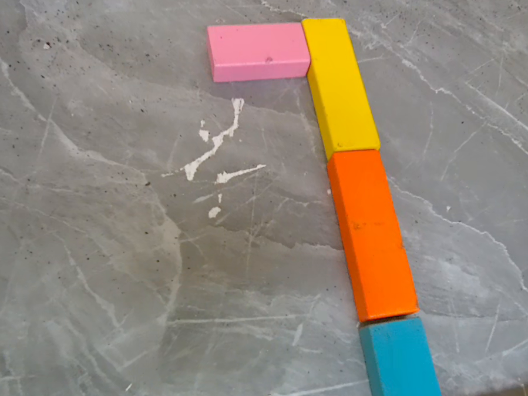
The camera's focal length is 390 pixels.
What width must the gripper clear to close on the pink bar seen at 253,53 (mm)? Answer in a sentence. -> For the pink bar seen at 253,53, the width is 32 millimetres.
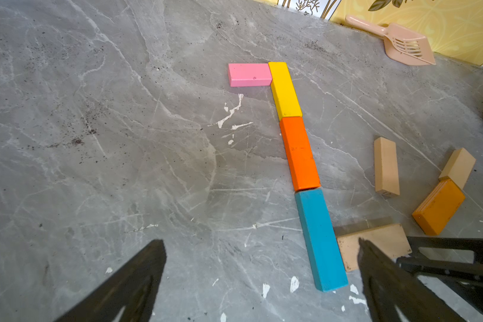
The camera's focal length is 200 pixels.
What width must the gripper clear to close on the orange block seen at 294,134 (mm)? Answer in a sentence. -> For the orange block seen at 294,134, the width is 32 millimetres.
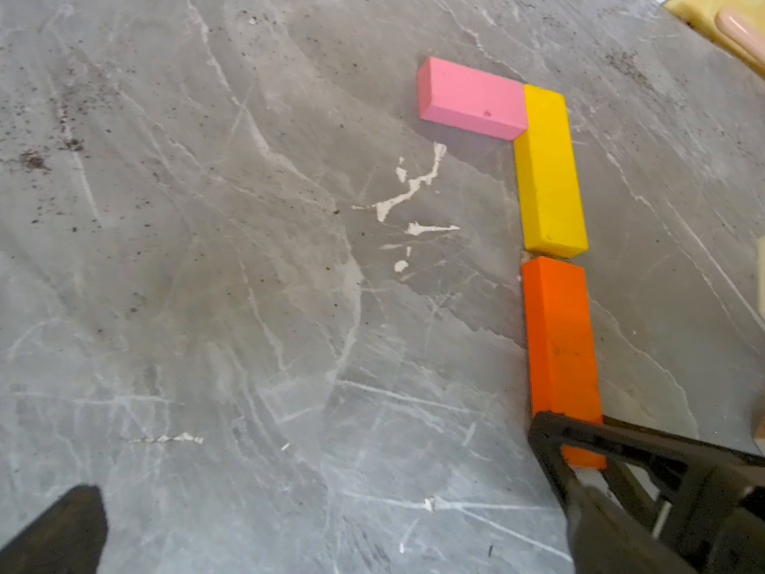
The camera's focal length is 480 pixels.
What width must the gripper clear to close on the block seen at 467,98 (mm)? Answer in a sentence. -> For the block seen at 467,98, the width is 32 millimetres.
